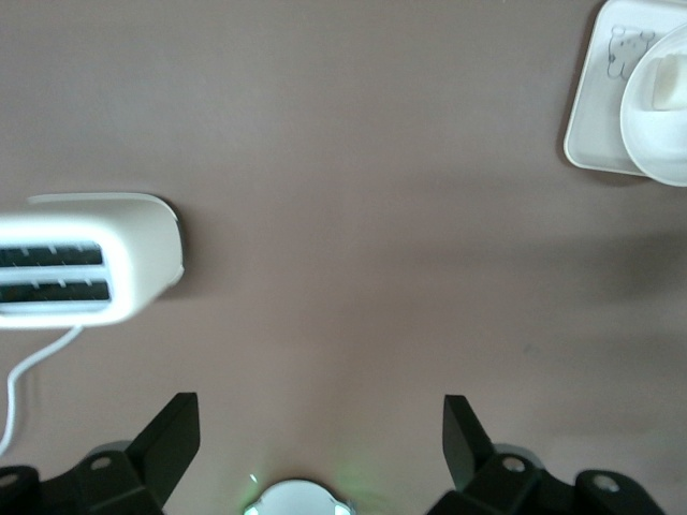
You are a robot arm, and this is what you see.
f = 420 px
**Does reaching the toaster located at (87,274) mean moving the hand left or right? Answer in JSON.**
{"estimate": "left"}

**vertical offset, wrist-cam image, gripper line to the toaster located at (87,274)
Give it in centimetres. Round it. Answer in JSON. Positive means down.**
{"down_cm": -2}

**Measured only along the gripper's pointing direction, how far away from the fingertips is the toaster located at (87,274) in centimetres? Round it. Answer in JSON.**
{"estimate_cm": 30}

